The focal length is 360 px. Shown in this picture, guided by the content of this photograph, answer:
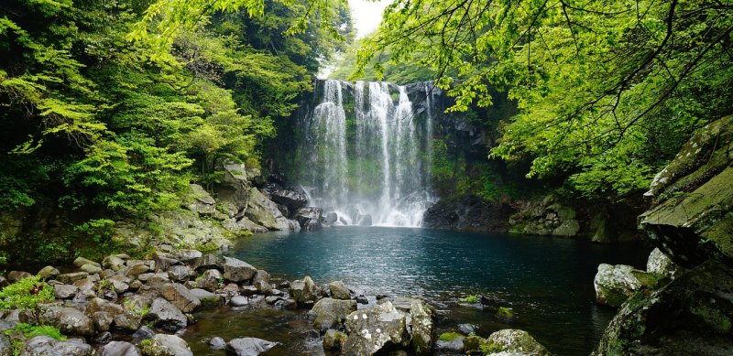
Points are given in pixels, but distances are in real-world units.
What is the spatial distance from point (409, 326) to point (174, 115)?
1400 centimetres

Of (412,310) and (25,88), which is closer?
(412,310)

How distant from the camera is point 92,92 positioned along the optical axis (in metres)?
11.5

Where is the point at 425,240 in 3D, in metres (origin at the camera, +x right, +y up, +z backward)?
(3.75, -3.95, -22.66)

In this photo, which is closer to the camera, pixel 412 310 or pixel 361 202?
pixel 412 310

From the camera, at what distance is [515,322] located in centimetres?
807

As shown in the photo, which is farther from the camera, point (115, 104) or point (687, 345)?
point (115, 104)

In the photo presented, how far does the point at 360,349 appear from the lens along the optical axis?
6.05 meters

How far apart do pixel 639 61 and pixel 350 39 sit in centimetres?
3331

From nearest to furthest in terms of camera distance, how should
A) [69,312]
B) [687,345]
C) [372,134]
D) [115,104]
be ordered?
[687,345] → [69,312] → [115,104] → [372,134]

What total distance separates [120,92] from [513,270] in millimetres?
16278

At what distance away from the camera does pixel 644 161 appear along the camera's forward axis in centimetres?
1102

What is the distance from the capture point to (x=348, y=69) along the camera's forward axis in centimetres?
5303

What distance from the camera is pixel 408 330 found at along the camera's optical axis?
6531 mm

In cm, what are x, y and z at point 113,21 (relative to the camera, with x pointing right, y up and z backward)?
(-865, 535, -1220)

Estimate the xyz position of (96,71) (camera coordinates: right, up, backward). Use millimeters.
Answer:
(-9549, 3761, -12641)

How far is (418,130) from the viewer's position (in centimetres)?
3681

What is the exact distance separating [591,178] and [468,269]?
5600mm

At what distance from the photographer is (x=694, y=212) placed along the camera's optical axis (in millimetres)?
4910

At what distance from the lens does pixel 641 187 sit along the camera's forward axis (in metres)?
10.9

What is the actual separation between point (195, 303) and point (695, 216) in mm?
9460

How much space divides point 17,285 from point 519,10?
8.68 meters

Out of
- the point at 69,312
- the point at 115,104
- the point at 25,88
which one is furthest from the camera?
the point at 115,104
